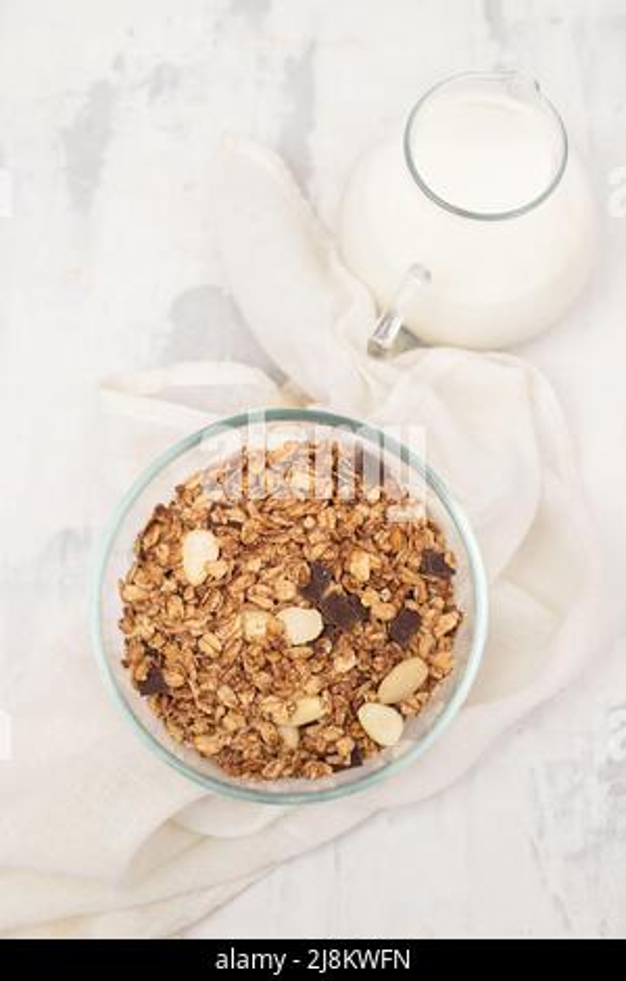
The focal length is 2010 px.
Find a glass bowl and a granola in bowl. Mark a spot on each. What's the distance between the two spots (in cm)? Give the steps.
Glass bowl: pixel (218, 451), depth ≈ 82.8 cm
Granola in bowl: pixel (291, 612), depth ≈ 77.9 cm
Offset in the image plane ≈ 7.0 cm
Depth offset = 82.8 − 77.9 = 4.9 cm
Total distance = √(offset in the image plane² + depth offset²) = √(7.0² + 4.9²) = 8.5 cm
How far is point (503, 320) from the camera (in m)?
0.84
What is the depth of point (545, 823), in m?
0.85
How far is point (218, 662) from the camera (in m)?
0.78
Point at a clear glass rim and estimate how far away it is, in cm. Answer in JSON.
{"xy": [458, 527], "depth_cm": 81.4}
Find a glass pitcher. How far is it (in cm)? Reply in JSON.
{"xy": [472, 216], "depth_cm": 78.9}
